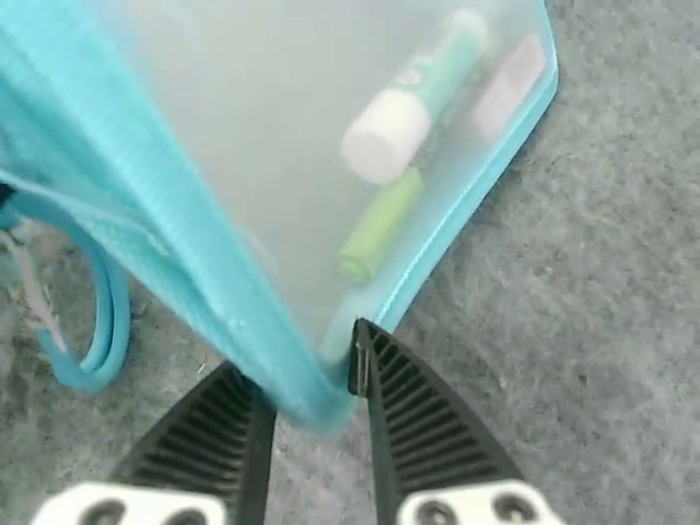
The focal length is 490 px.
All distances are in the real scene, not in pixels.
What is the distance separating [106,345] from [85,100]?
13.6 cm

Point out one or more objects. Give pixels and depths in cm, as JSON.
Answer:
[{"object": "green pen", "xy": [377, 224], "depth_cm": 15.1}, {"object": "glue stick", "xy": [410, 98], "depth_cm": 15.6}]

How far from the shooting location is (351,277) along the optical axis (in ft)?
0.473

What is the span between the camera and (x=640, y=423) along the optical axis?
207 mm

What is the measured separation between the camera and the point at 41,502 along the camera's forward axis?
16.9 centimetres

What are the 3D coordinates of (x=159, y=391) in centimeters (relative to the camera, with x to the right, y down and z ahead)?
(-7.4, 4.7, 18.2)

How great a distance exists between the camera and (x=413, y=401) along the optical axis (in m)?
0.100

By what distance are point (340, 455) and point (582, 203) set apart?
15.1cm

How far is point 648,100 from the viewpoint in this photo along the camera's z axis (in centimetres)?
24.1

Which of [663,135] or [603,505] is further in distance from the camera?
[663,135]

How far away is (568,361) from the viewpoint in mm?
207

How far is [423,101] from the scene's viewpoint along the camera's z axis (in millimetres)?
161

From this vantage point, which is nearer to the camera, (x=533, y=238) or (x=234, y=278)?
(x=234, y=278)

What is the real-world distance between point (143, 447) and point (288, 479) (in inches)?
4.43

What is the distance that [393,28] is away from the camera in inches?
5.80

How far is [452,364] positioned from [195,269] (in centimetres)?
14.0

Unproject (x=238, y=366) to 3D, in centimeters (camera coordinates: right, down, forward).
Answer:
(-2.5, 2.1, 10.0)

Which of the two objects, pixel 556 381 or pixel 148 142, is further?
pixel 556 381
